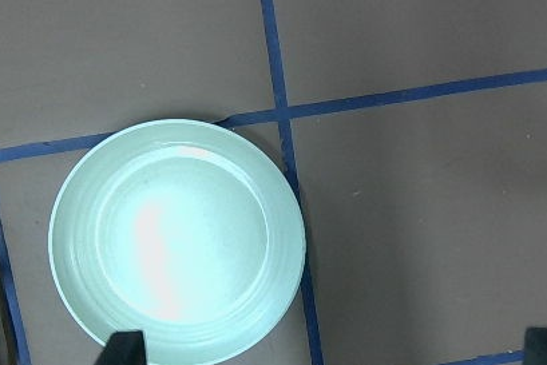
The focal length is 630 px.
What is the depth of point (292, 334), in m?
0.523
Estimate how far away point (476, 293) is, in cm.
52.9
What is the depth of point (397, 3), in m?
0.491
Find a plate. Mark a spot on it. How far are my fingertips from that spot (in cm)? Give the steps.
Where the fingertips would meet: at (333, 341), depth ≈ 15.9 cm
Plate: at (178, 229), depth ≈ 49.9 cm
Ahead = object depth − fingertip depth = 49.9 − 15.9 = 34.0 cm
Right of the fingertips ≈ -9.9 cm
Down from the fingertips ≈ -0.7 cm
Straight-line distance = √(ahead² + right² + down²) = √(34.0² + (-9.9)² + (-0.7)²) = 35.4 cm
